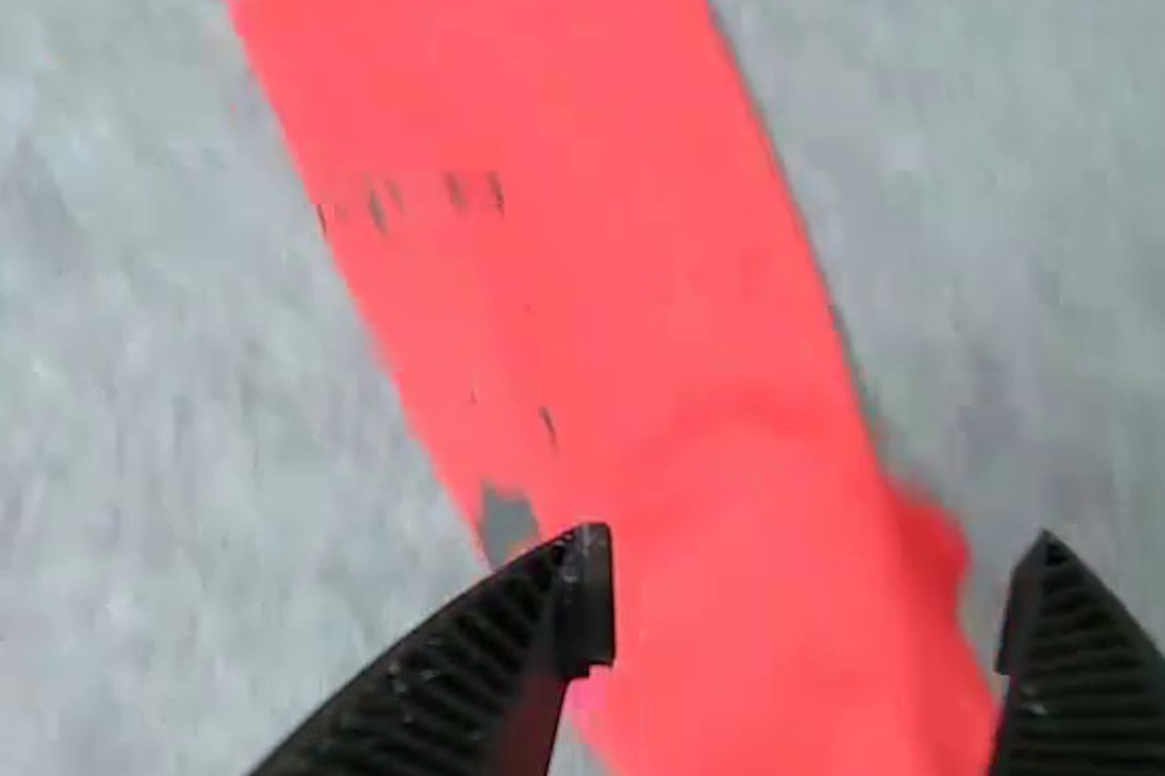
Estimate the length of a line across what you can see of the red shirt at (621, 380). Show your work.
Real size: about 13.0 cm
Edge pixels: (436, 467), (823, 286)
Size in pixels = sqrt((823 - 436)^2 + (467 - 286)^2) = 427 px
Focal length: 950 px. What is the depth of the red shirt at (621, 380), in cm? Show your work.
Distance from the camera = focal length * real size / size in pixels = 950 * 13.0 / 427 = 28.9 cm
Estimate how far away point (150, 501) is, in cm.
28.1
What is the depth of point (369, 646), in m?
0.279
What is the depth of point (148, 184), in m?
0.291
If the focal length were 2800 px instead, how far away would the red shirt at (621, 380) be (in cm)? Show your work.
Distance from the camera = focal length * real size / size in pixels = 2800 * 13.0 / 427 = 85.2 cm
